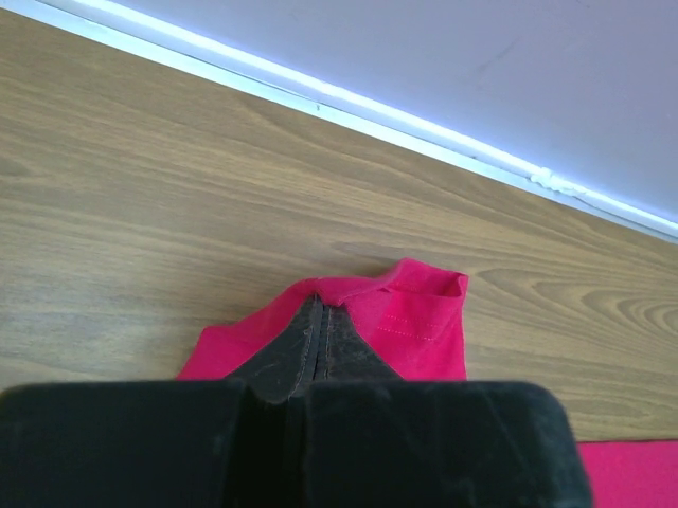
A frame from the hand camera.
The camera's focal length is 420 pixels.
What depth does the camera see point 210,248 at? A rough figure will do.
=> Maybe 209 mm.
what depth is point 165,291 at
A rough figure will do.
=> Maybe 199 mm.
depth from camera for point 618,47
A rough figure will do.
=> That's 181 mm.
How far does the camera sit from point 127,297? A rough figure will do.
=> Roughly 194 mm from the viewpoint.
how far away is point 55,36 from the camera in this shot
A rough figure will do.
=> It's 195 mm away.
I want to know how far point 293,112 is from point 55,36. A rough figure will do.
=> 118 mm or so.
